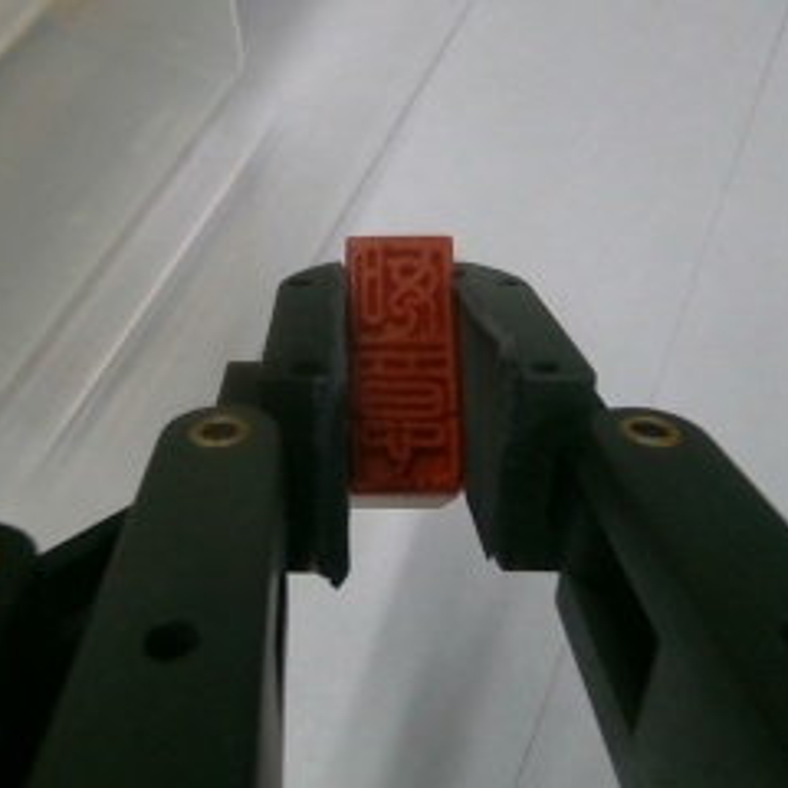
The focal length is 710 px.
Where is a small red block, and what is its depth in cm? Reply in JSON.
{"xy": [402, 359], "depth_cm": 10.8}
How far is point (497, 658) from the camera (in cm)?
14.6
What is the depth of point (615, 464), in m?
0.074
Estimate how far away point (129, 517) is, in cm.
6.6
